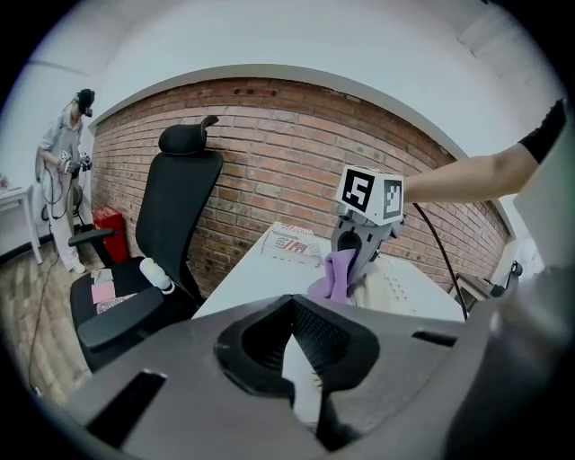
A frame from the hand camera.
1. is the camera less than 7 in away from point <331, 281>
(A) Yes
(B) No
B
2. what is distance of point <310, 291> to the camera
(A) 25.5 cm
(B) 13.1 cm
A
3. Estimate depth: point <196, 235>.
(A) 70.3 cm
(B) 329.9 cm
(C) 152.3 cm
A
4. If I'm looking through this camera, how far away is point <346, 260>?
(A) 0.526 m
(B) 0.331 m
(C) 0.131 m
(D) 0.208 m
D
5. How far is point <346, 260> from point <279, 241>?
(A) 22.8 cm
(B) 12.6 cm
A
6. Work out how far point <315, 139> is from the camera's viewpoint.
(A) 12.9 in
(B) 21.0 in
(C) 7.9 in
B
